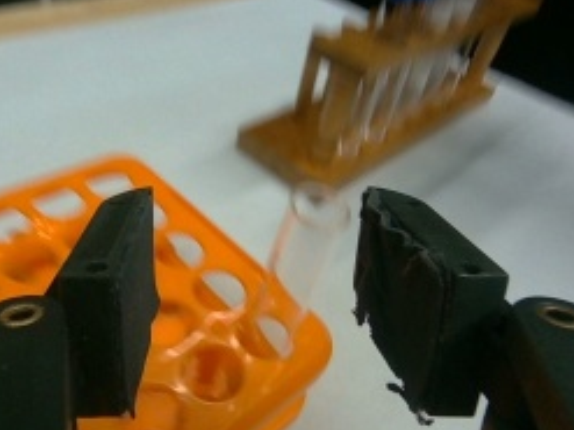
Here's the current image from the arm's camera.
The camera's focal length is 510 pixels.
larger camera distance the point at column 486, row 56 or the point at column 224, row 221:
the point at column 486, row 56
more distant of the point at column 191, row 361 / the point at column 59, row 352:
the point at column 191, row 361
camera range to the point at column 277, row 421:
168 mm
depth at the point at column 254, row 268:
180 mm
depth of the point at column 77, row 312:
72 mm
3D dist the point at column 191, row 361 to the point at column 486, row 56:
376 mm
